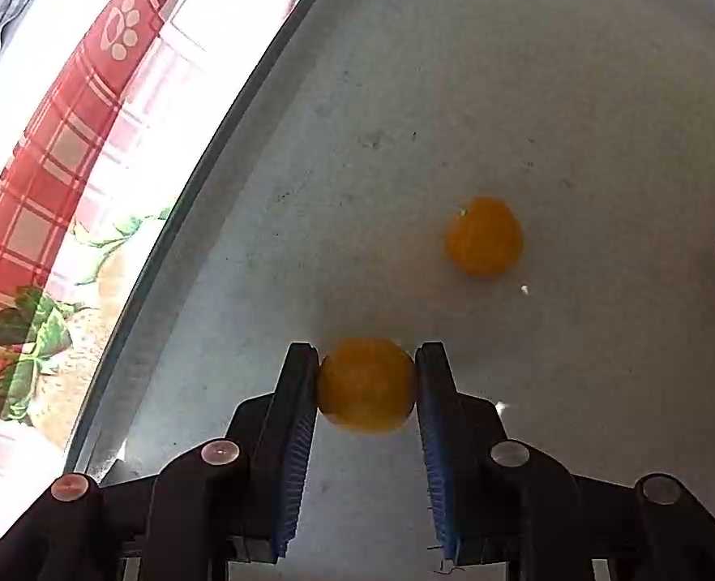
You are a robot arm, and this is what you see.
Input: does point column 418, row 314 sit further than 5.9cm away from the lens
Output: yes
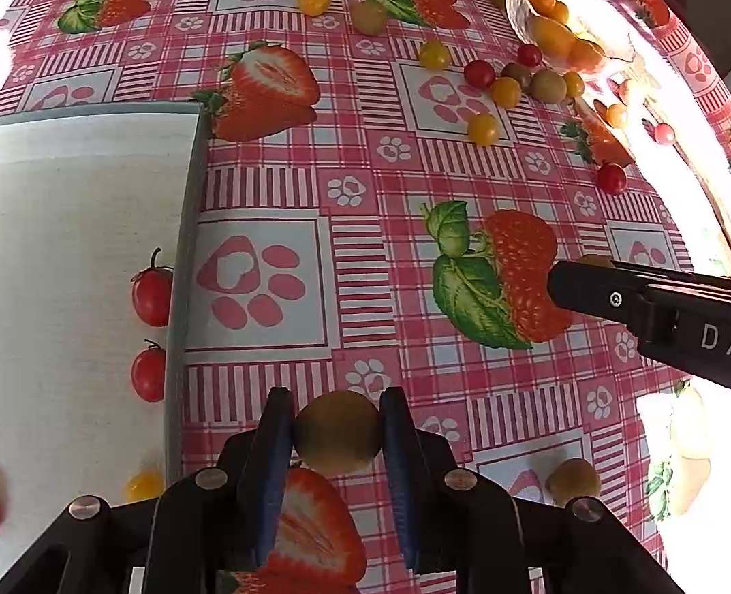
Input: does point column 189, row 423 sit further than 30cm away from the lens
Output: no
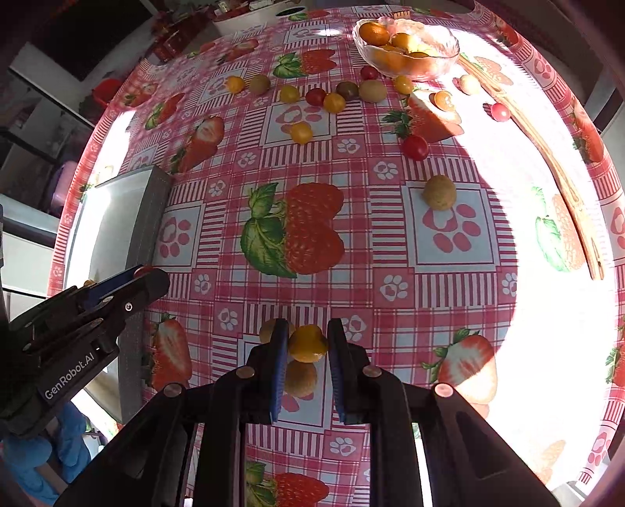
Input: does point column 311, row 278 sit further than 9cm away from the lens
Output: yes
